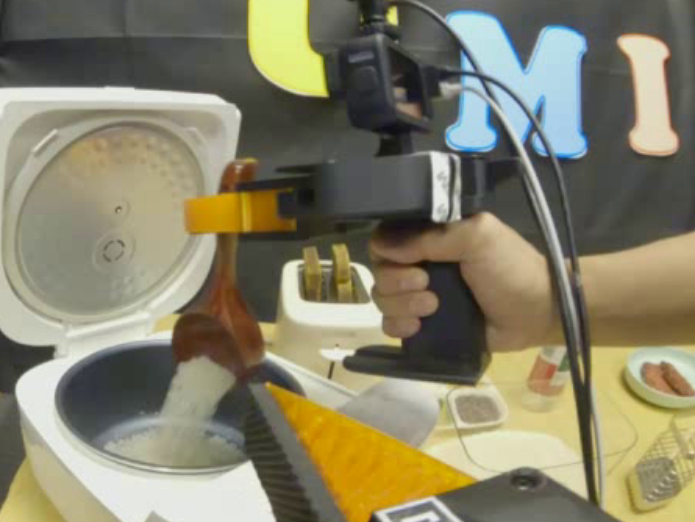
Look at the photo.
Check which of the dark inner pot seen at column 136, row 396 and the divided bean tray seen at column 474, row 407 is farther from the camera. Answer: The divided bean tray is farther.
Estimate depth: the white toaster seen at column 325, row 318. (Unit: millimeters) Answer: 621 mm.
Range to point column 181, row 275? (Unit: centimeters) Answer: Approximately 53.0 cm.
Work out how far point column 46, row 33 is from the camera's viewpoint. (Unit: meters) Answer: Estimated at 0.798 m.
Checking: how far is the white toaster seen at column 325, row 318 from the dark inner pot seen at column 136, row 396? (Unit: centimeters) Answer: roughly 25.7 cm
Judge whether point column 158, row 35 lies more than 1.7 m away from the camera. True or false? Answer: false
